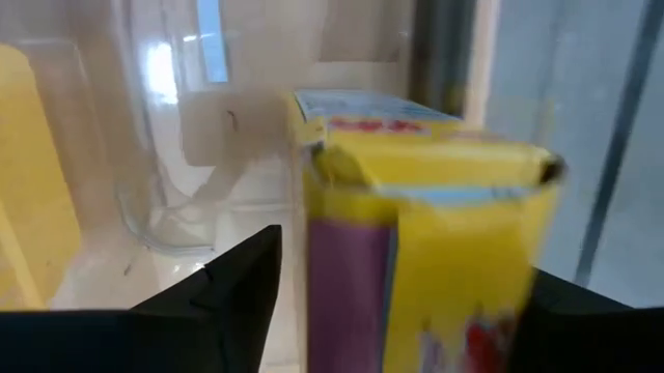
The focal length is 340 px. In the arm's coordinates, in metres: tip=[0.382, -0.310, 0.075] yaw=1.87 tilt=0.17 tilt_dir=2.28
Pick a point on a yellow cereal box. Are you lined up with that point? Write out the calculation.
Yellow cereal box: pixel (436, 238)
Going straight down, the gripper lands at: (326, 180)
Offset right in the image ≈ -0.005 m, ignoring height (the point only appears right of the landing spot because of the viewpoint)
Offset up in the image ≈ 0.029 m, ignoring height (the point only appears below the landing spot because of the viewpoint)
Image right, in the arm's axes = (cos(yaw), sin(yaw)) = (cos(1.87), sin(1.87)) = (-0.295, 0.956)
Image up, in the arm's axes = (-sin(yaw), cos(yaw)) = (-0.956, -0.295)
Move = offset right * image right + offset up * image up = -0.005 * (-0.295, 0.956) + 0.029 * (-0.956, -0.295) = (-0.026, -0.013) m
New position = tip + move = (0.382, -0.310) + (-0.026, -0.013) = (0.356, -0.323) m
Length of the move = sqrt((-0.026)^2 + (-0.013)^2) = 0.029 m
Lined up (within 0.02 m)? 0.029 >= 0.02, so no
